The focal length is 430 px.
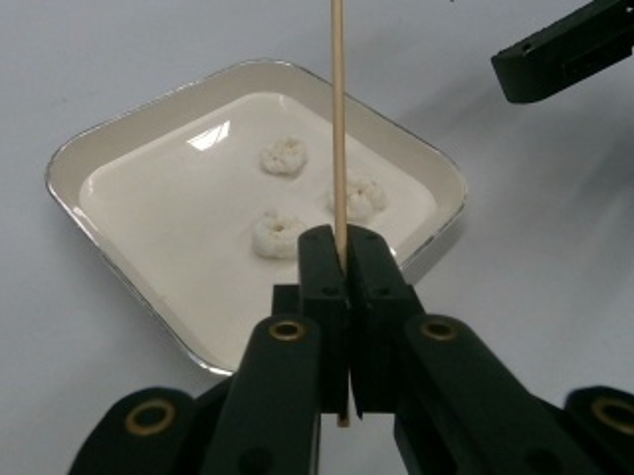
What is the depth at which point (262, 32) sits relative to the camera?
30.7 cm

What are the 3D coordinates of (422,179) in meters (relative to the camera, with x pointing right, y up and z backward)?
(0.053, 0.030, -0.221)

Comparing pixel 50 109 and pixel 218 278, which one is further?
pixel 50 109

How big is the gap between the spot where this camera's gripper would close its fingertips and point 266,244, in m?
0.069

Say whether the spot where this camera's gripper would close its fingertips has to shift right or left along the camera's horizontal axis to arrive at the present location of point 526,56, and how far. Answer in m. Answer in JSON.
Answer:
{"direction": "right", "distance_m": 0.071}

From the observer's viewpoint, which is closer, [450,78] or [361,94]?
[361,94]

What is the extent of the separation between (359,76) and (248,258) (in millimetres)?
163

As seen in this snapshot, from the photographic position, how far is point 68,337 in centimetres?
15.5

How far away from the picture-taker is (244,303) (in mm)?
170

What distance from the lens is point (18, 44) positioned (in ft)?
0.881

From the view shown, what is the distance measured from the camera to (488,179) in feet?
0.770

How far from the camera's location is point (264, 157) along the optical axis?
21.5 cm

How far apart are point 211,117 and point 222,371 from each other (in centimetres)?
15.2

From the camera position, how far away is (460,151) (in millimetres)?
246

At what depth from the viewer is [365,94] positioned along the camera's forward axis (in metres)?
0.272

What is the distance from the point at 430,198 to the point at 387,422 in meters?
0.111

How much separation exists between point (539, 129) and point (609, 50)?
0.364 ft

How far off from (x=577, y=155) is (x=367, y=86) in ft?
0.426

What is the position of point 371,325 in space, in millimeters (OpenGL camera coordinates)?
(9, -14, -69)

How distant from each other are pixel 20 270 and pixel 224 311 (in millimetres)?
88

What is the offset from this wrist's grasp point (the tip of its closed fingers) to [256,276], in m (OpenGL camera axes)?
(-0.029, -0.009, -0.065)

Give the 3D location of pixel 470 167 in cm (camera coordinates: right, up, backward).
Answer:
(8.3, 3.8, -23.9)

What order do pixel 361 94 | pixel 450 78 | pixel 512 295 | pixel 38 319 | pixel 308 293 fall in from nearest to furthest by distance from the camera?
pixel 308 293, pixel 38 319, pixel 512 295, pixel 361 94, pixel 450 78

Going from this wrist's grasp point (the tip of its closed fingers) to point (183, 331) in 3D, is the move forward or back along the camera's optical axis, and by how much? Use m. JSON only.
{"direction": "forward", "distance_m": 0.044}

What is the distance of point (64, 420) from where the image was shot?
0.453 ft

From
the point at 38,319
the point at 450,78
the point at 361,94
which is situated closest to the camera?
the point at 38,319

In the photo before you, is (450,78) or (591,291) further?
(450,78)
